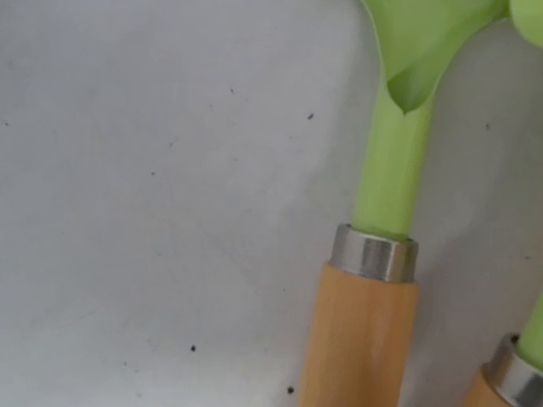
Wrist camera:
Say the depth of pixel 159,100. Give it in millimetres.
130 mm or so.
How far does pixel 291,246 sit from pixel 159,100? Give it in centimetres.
The distance is about 4.6 cm.
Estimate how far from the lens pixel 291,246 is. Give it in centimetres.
12.8 cm or so.
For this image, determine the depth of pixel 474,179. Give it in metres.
I'd estimate 0.119 m.
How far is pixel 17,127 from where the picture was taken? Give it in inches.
The camera is 5.4 in from pixel 17,127.
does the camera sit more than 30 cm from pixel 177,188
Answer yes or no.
no
